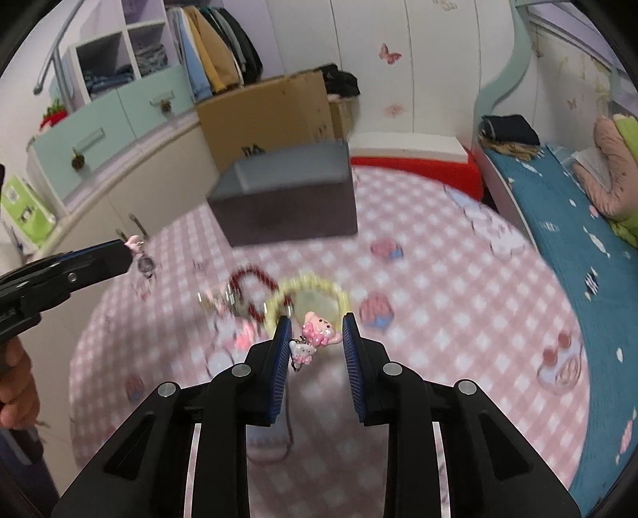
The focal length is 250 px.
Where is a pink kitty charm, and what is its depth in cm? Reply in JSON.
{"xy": [319, 333], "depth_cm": 12.7}
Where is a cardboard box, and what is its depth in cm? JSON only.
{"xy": [282, 112], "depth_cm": 71.4}
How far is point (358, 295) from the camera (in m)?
0.200
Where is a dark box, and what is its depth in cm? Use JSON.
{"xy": [295, 193], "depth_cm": 21.2}
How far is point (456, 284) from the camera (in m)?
0.185
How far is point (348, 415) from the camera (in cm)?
13.7
